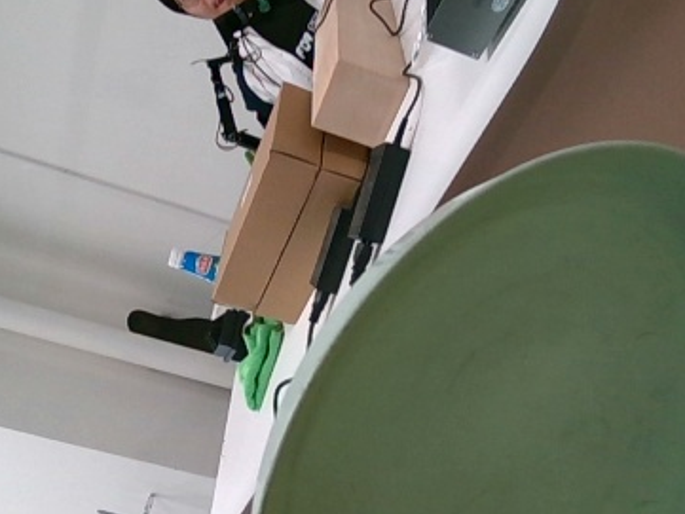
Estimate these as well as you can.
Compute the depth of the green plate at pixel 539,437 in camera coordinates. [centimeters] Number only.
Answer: 17.7
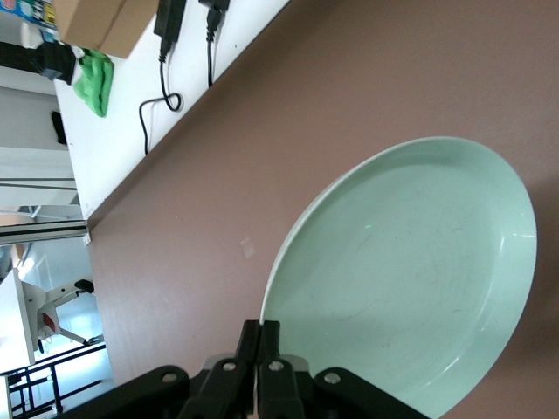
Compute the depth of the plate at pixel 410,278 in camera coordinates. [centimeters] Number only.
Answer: 17.1
